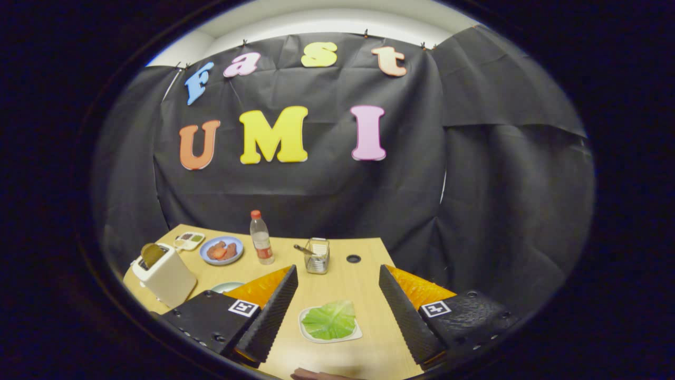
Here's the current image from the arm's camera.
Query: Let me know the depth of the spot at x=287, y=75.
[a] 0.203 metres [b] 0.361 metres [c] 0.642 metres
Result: [c]
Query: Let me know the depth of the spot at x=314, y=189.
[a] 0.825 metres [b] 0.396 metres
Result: [a]
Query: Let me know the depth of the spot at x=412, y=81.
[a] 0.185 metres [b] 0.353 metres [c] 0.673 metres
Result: [c]
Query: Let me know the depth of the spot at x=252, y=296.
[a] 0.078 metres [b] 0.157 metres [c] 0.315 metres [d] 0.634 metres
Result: [a]
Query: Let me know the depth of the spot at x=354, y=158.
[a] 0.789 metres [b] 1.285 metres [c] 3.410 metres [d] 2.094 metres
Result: [a]
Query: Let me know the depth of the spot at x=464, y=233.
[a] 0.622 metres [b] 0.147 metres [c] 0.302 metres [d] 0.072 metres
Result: [a]
